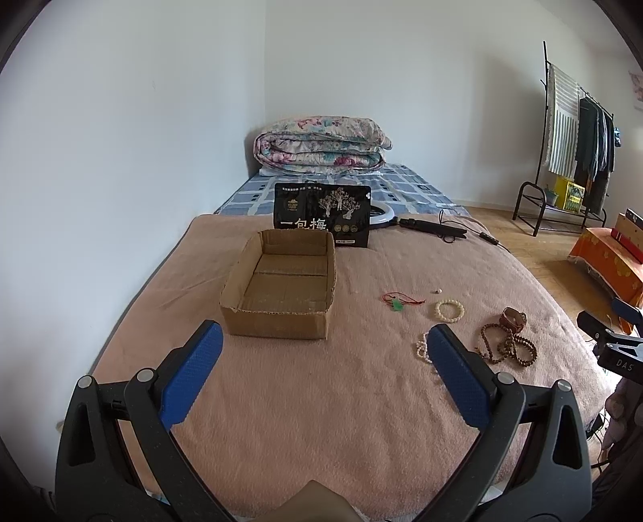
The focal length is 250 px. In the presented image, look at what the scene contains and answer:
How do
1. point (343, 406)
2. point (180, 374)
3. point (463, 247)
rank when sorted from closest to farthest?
point (180, 374) → point (343, 406) → point (463, 247)

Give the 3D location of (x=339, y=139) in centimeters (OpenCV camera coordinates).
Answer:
(9.0, -59.7, 120.5)

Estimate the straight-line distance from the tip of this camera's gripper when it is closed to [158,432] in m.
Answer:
0.100

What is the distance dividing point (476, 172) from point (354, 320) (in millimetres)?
1986

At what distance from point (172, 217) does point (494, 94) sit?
233.3cm

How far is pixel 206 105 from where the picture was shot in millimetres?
691

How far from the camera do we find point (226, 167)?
0.962 meters

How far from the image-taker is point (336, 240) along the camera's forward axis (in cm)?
60.1

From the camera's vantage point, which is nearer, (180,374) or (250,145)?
(180,374)

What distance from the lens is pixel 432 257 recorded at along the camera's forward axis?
571 millimetres

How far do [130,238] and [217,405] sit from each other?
0.397 meters

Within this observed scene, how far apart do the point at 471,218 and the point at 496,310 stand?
0.513 metres

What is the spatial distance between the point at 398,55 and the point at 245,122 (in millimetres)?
1195

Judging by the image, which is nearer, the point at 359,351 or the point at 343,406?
the point at 343,406

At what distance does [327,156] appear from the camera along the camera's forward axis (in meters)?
1.259

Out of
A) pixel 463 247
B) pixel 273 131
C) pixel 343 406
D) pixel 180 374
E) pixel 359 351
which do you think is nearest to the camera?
pixel 180 374

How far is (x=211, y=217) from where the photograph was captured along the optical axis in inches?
28.56

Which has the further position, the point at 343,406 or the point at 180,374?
the point at 343,406

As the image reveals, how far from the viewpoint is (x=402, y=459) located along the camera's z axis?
200 mm

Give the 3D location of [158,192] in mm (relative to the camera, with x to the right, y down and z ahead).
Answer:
(-415, -156, 516)

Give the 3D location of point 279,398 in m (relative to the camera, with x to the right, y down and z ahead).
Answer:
(-0.055, 0.187, 0.277)

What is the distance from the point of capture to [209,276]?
1.611 feet

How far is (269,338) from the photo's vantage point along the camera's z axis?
363mm

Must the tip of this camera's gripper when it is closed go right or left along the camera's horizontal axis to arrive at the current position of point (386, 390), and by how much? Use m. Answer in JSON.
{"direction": "right", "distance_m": 0.085}

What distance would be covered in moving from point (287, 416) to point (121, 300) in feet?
1.336

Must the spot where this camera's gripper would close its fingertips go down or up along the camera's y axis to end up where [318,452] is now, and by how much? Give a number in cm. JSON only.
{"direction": "down", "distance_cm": 19.2}

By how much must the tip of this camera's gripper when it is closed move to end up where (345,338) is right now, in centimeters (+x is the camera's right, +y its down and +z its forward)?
(3.6, 9.5, 23.5)
